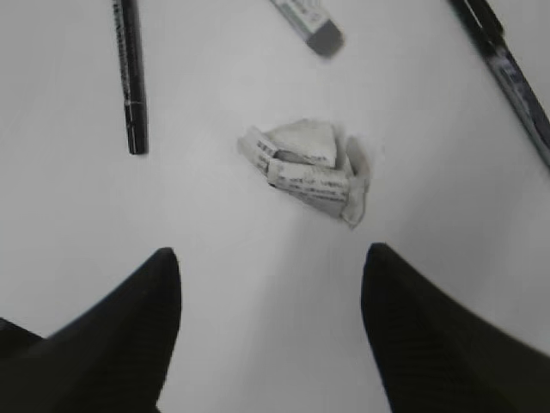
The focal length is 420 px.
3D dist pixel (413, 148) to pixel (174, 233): 13.8cm.
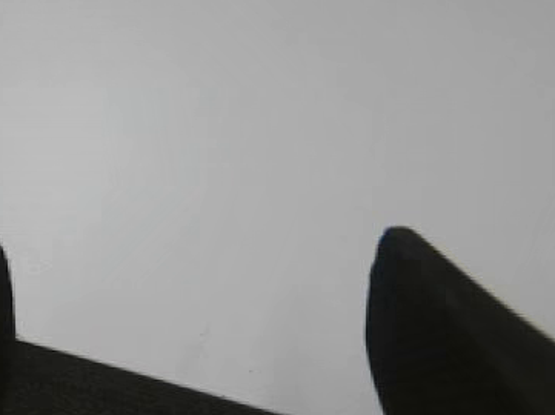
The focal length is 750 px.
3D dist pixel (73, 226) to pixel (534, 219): 20.1cm.
